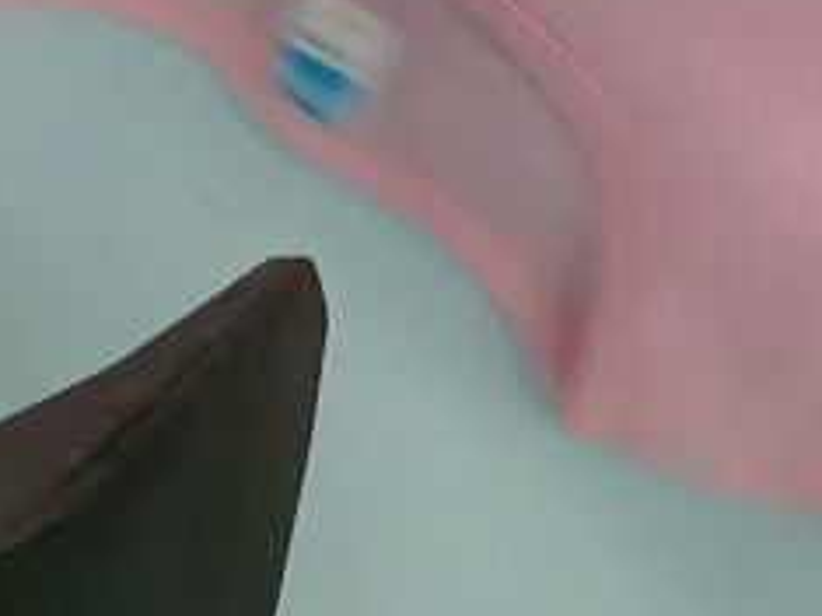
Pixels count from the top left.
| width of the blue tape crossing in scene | not in this picture |
| small label pixel | column 327, row 50 |
